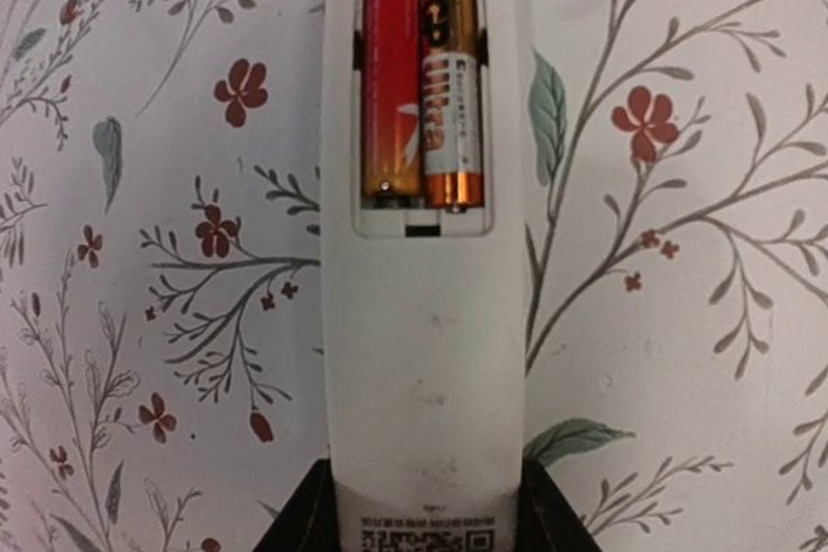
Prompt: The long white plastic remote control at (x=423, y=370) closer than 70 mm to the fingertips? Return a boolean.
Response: True

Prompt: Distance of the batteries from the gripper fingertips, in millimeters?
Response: 78 mm

